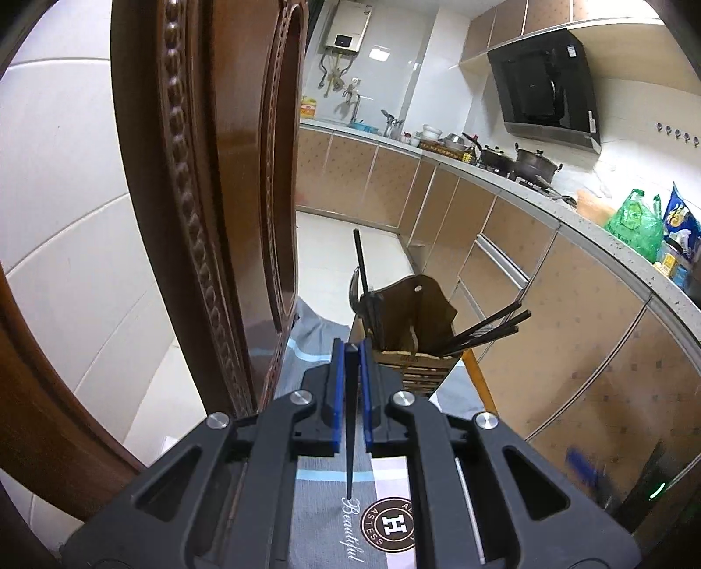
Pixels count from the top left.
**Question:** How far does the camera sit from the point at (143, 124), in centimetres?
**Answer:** 7.2

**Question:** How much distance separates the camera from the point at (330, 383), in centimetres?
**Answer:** 8.5

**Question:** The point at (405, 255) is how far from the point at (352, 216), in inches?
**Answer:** 24.3

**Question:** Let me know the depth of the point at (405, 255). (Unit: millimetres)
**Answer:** 2037

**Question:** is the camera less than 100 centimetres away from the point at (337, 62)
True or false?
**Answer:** False

